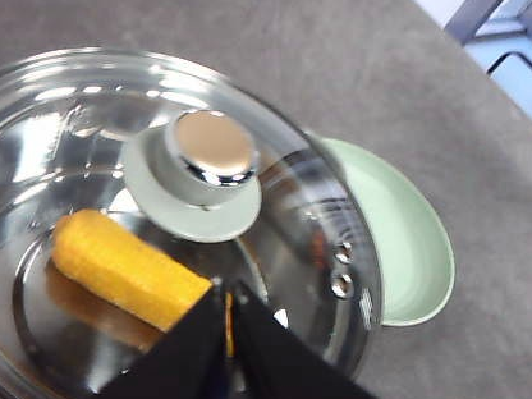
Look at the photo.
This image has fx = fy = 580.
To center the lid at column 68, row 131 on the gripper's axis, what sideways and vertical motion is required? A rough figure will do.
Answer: 96 millimeters to the left; 21 millimeters down
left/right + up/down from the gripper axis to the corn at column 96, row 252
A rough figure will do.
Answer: 76 millimeters to the left; 82 millimeters down
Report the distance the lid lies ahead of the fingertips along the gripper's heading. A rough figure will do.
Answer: 220 millimeters
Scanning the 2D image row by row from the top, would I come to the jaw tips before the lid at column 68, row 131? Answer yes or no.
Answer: no
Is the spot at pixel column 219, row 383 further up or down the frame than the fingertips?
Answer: down
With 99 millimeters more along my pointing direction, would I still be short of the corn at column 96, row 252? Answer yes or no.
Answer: yes
